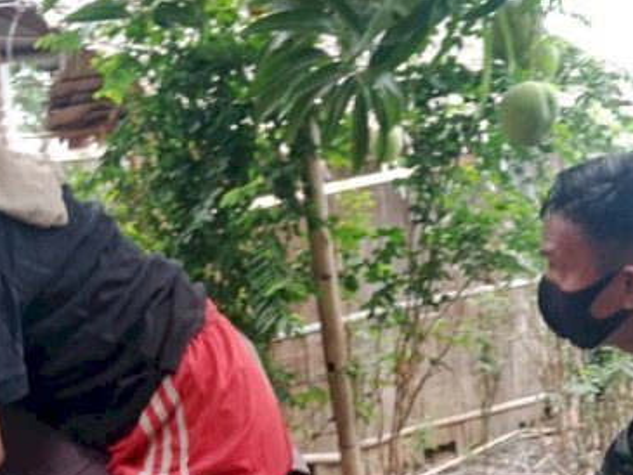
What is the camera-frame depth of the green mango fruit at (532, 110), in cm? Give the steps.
Opposite edges: (528, 80), (528, 149)
Physical size across the view ≈ 18.2 cm
Size in the image = 149 - 80 = 69 px
Focal length ≈ 1050 px
Depth = focal length * physical size / size in the image = 1050 * 18.2 / 69 = 277.0 cm
